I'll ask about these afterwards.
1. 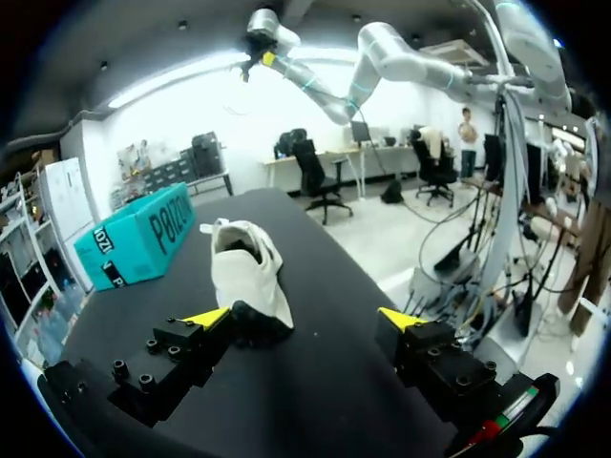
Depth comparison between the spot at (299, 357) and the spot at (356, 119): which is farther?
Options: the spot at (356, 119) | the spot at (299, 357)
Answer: the spot at (356, 119)
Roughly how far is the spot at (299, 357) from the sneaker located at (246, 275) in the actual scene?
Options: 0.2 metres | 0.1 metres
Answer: 0.1 metres
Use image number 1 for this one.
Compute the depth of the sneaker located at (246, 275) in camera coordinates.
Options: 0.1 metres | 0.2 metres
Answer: 0.2 metres
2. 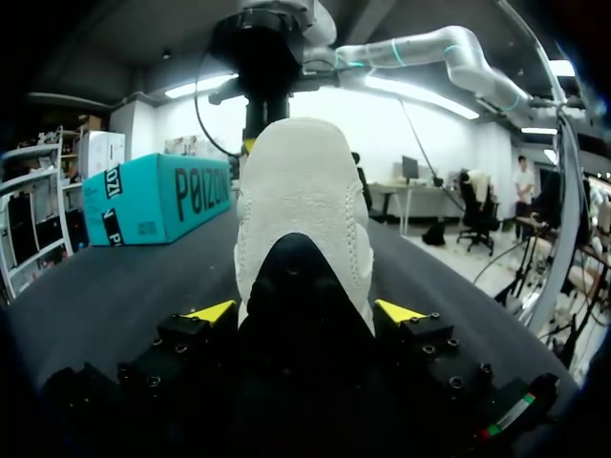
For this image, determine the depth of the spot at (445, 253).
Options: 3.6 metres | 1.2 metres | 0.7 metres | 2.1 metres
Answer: 2.1 metres
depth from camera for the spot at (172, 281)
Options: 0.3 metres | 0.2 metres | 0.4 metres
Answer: 0.2 metres
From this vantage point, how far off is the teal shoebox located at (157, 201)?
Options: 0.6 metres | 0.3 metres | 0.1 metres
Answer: 0.3 metres
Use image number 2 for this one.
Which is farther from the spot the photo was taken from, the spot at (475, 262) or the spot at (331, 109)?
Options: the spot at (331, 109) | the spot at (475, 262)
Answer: the spot at (331, 109)
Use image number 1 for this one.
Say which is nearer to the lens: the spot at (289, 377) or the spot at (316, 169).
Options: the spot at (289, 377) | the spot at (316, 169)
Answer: the spot at (289, 377)
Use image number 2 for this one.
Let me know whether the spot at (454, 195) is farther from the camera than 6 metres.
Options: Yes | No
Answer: No
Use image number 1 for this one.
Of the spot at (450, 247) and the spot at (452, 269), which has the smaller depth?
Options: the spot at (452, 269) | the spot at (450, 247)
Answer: the spot at (452, 269)
